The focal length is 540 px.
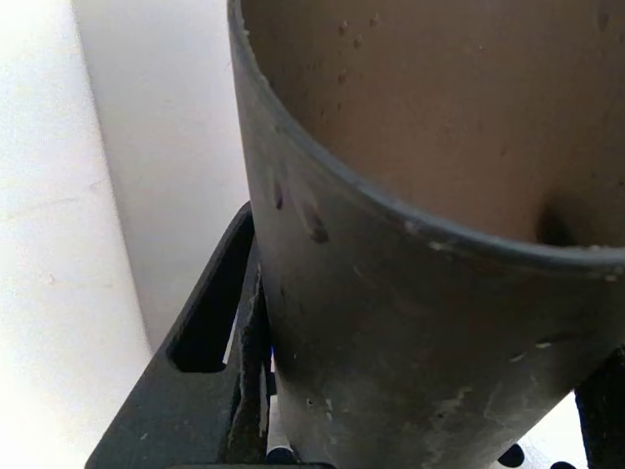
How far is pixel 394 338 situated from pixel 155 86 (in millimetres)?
84

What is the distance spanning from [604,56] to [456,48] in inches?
1.36

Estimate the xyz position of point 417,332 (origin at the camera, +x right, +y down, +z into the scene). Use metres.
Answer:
(0.015, 0.014, 0.075)

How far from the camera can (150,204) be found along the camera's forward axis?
14.2 centimetres

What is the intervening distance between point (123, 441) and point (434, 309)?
2.18 inches

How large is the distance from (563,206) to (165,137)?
100 mm

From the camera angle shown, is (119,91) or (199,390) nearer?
(199,390)

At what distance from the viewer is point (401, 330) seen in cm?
7.6

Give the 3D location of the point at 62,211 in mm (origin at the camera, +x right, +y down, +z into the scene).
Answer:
(-56, -5, 128)

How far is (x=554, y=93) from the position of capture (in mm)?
123

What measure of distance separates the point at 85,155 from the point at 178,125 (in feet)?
0.079

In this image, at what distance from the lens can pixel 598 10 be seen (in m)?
0.107

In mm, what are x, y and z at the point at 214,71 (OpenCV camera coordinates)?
(-25, -41, 141)

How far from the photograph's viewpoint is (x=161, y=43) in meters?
0.124

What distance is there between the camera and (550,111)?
125mm

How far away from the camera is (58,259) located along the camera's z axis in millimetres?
135

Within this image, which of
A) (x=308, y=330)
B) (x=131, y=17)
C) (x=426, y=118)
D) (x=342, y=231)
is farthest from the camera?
(x=426, y=118)

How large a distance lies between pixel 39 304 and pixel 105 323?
1.8 cm

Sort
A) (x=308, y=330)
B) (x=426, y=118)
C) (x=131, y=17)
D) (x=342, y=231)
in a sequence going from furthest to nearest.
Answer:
(x=426, y=118) > (x=131, y=17) > (x=308, y=330) > (x=342, y=231)

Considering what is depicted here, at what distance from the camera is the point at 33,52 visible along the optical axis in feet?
0.351

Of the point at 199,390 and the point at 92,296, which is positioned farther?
the point at 92,296

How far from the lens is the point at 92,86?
0.379ft
